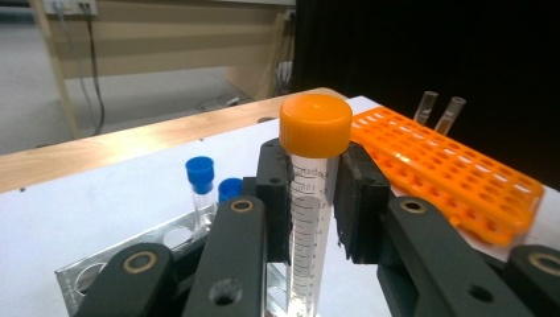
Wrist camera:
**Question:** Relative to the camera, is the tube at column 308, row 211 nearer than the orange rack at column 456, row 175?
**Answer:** Yes.

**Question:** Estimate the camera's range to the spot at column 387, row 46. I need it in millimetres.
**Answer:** 1190 millimetres.

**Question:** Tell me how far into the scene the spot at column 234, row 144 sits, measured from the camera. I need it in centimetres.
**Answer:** 40.9 centimetres.

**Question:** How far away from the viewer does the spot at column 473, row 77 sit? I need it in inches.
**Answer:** 37.9 inches.

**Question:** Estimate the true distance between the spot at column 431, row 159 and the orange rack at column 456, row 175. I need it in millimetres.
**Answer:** 37 millimetres.

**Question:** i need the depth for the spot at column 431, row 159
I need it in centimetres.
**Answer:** 36.9 centimetres.

